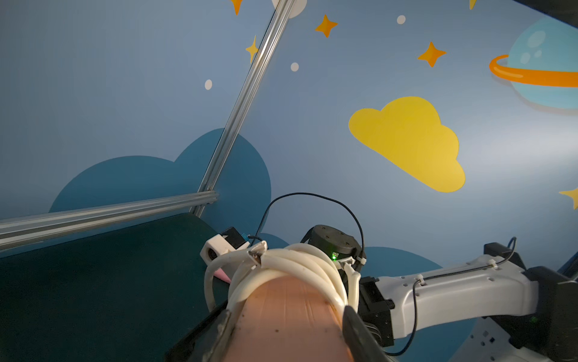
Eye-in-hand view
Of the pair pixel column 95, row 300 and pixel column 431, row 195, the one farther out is pixel column 431, row 195.
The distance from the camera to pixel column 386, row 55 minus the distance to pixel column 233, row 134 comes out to -0.119 metres.
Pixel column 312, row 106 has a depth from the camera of 0.615 metres.
